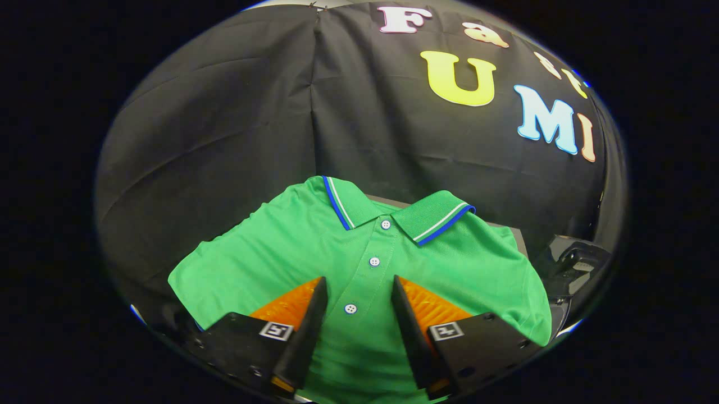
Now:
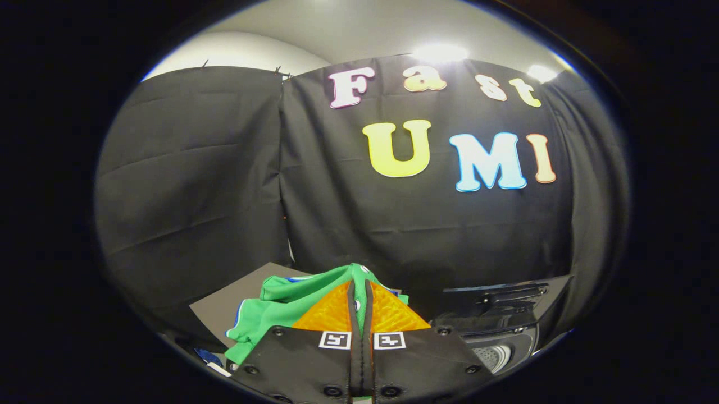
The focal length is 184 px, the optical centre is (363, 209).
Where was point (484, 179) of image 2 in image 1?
[544, 132]
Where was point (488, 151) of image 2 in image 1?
[549, 110]
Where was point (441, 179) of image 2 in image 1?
[503, 119]
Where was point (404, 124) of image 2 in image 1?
[468, 60]
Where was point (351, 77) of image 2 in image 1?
[405, 12]
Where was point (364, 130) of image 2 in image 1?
[422, 54]
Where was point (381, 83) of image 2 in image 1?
[440, 24]
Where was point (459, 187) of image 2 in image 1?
[521, 131]
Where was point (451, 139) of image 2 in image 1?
[516, 87]
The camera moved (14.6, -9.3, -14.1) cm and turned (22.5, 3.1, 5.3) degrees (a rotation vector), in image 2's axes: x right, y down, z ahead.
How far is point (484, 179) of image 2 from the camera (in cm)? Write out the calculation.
Match in image 1: (544, 132)
Lens distortion: too large to triangulate
Estimated depth ~ 70.9 cm
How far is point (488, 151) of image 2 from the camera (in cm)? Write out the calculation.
Match in image 1: (549, 110)
Lens distortion: too large to triangulate
Estimated depth ~ 68.6 cm
